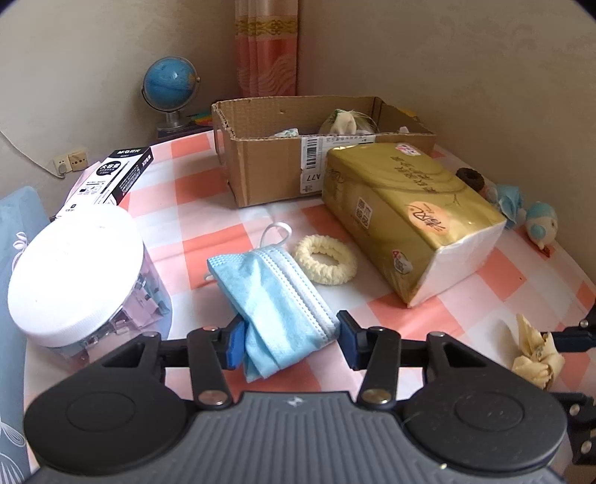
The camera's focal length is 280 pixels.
[request] If you stood beside the camera facing the same way as the lens, which side is the cardboard box at (116, 174) on, left or right?
[reply] left
[request] Which half, bottom or top, does the cardboard box at (116, 174) occupy after the frame is given a three-quarter turn clockwise?
[reply] bottom
